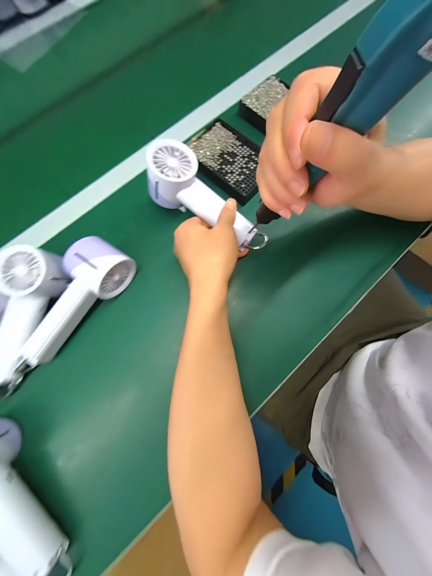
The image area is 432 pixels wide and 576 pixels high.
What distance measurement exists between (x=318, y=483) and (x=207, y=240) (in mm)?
551

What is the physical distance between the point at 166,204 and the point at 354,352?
426 mm

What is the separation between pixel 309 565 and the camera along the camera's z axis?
0.15 meters

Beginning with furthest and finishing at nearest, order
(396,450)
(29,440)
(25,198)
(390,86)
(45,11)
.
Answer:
(25,198) > (45,11) > (29,440) > (396,450) > (390,86)

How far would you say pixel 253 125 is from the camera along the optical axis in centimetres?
37.9

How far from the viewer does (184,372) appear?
0.703ft

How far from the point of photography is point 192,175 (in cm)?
27.2

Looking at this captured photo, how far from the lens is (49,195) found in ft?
2.60

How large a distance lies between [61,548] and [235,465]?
216 millimetres

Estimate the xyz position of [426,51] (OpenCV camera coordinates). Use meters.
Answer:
(0.091, -0.103, 0.090)

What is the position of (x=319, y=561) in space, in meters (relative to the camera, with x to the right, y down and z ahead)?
(0.079, 0.210, 0.159)

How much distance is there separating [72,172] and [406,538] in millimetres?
1069

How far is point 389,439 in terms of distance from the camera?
21.9cm

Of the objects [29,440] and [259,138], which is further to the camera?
[259,138]

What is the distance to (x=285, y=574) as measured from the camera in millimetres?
151

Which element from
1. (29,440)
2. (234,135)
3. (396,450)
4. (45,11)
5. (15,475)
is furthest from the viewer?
(45,11)

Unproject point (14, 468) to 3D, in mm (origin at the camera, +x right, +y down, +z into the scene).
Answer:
(-237, 212, 245)

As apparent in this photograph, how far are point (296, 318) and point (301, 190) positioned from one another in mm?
203

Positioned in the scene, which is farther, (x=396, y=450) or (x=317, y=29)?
(x=317, y=29)

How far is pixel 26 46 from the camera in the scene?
50.0 cm

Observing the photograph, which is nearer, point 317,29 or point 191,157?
point 191,157

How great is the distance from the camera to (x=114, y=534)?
316 mm

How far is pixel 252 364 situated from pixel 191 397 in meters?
0.12
